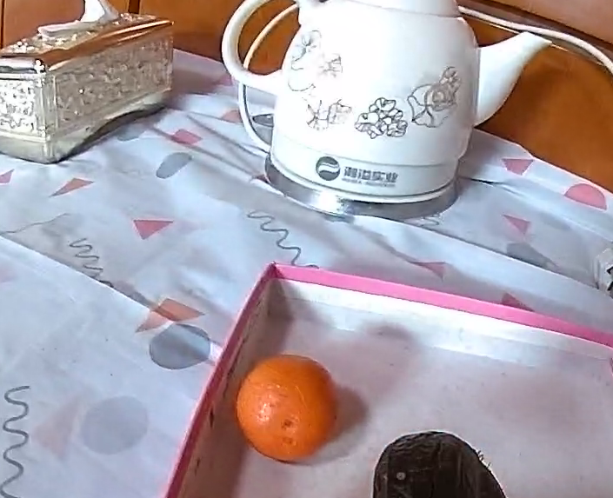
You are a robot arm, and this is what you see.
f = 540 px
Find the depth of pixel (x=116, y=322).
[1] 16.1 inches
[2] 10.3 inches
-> 2
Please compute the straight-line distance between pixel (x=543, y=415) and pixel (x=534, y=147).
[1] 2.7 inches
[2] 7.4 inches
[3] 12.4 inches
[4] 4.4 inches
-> 3
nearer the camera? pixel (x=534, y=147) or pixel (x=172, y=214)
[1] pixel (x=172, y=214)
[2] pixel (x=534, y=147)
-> 1
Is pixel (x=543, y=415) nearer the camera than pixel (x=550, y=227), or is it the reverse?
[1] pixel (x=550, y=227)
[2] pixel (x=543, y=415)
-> 2
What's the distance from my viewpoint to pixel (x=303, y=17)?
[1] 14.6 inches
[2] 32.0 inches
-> 1
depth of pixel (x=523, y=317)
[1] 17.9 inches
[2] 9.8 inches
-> 2
